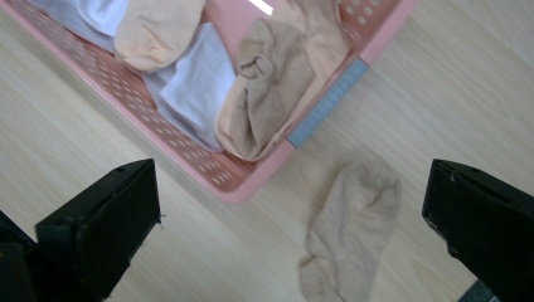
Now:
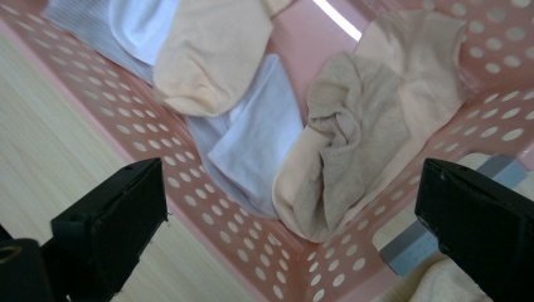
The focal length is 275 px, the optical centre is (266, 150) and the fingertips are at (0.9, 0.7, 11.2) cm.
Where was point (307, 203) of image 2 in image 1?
[239, 124]
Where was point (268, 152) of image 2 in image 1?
[210, 96]
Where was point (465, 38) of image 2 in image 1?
[340, 1]
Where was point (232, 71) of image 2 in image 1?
[176, 33]
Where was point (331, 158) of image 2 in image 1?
[252, 85]
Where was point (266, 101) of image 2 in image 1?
[204, 54]
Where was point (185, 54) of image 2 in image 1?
[140, 24]
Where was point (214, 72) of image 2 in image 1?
[162, 34]
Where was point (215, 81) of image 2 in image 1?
[164, 41]
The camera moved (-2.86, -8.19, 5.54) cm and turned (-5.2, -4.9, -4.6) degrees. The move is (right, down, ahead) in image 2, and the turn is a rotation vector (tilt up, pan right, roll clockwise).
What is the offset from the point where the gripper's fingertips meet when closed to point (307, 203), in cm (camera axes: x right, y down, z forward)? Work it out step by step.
Same point in image 1: (239, 124)
Lens distortion: small
Corrected for the turn = (239, 124) rotated by (5.2, 4.9, 4.6) degrees = (266, 98)
Disparity in y = 98 − 203 = -105 px
Pixels from centre = 98 − 150 = -52 px
Depth = (focal length × move down − pixels from centre × move ahead) / disparity = (275 × (-8.19) − (-52) × 5.54) / (-105) = (-2252.25 − (-288.08)) / (-105) = -1964.17 / (-105) = 18.7 cm
Right of the camera = (x − centre x) × depth / focal length = (307 − 266) × 18.7 / 275 = 2.8 cm
Down from the camera = (y − centre y) × depth / focal length = (203 − 150) × 18.7 / 275 = 3.6 cm
Offset = (right, down, depth) − fingertips = (2.8, 3.6, 18.7) − (0.9, 0.7, 11.2) = (1.9, 2.9, 7.5) cm
Between the fingers? no
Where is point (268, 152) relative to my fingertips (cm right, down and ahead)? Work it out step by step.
Same point in image 1: (210, 96)
Lens distortion: small
Corrected for the turn = (210, 96) rotated by (5.2, 4.9, 4.6) degrees = (239, 67)
Disparity in y = 67 − 152 = -85 px
Pixels from centre = 67 − 150 = -83 px
Depth = (focal length × move down − pixels from centre × move ahead) / disparity = (275 × (-8.19) − (-83) × 5.54) / (-85) = (-2252.25 − (-459.82)) / (-85) = -1792.43 / (-85) = 21.1 cm
Right of the camera = (x − centre x) × depth / focal length = (268 − 266) × 21.1 / 275 = 0.2 cm
Down from the camera = (y − centre y) × depth / focal length = (152 − 150) × 21.1 / 275 = 0.2 cm
Offset = (right, down, depth) − fingertips = (0.2, 0.2, 21.1) − (0.9, 0.7, 11.2) = (-0.7, -0.5, 9.9) cm
Between the fingers? no
